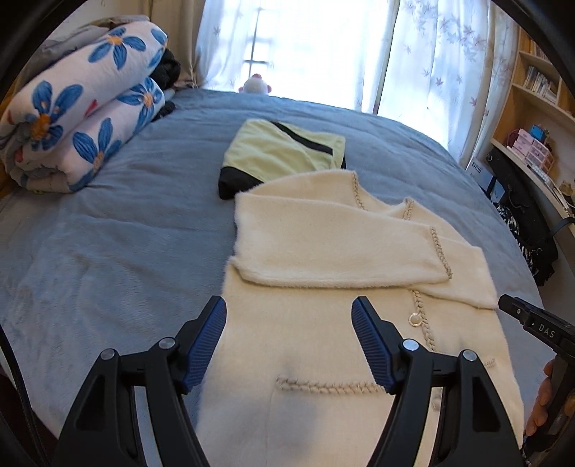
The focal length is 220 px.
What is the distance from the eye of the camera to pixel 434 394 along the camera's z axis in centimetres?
18.7

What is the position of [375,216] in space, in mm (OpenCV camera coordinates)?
(171, -53, 399)

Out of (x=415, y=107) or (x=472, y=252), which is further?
(x=415, y=107)

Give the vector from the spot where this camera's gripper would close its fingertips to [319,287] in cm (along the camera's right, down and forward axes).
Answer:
(4.6, 2.4, 16.8)

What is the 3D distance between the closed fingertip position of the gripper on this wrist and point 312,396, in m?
0.142

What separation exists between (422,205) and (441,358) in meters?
0.524

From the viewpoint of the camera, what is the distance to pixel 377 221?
0.390 metres

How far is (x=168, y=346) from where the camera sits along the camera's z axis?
2.68 inches

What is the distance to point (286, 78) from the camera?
3.360 ft

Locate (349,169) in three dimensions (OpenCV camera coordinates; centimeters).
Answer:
(16.9, -20.2, 55.9)

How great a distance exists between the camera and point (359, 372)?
0.216 metres

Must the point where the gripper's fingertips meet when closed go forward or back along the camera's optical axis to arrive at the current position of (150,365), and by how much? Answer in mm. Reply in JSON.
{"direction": "back", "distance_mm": 73}

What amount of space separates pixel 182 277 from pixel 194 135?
0.497m

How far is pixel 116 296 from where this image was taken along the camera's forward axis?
23.8 centimetres

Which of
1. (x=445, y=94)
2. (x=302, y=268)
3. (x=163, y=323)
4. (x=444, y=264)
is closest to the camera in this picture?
(x=163, y=323)

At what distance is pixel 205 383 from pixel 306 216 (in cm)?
30.1

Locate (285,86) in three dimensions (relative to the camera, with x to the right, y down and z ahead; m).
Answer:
(-0.005, -0.926, 1.067)

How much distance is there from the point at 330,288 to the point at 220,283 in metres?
0.151

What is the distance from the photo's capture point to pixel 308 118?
789 mm

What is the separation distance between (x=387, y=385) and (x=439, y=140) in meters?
1.580

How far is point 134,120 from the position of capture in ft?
1.685

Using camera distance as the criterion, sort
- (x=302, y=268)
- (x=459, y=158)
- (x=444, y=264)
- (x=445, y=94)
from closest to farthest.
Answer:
(x=302, y=268)
(x=444, y=264)
(x=445, y=94)
(x=459, y=158)

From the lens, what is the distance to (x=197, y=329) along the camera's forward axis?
0.264 feet

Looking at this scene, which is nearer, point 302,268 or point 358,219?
point 302,268

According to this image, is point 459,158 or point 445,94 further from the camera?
point 459,158

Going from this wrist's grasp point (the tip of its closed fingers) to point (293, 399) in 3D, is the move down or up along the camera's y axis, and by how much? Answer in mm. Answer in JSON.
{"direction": "down", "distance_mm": 125}

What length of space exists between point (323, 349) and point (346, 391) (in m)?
0.058
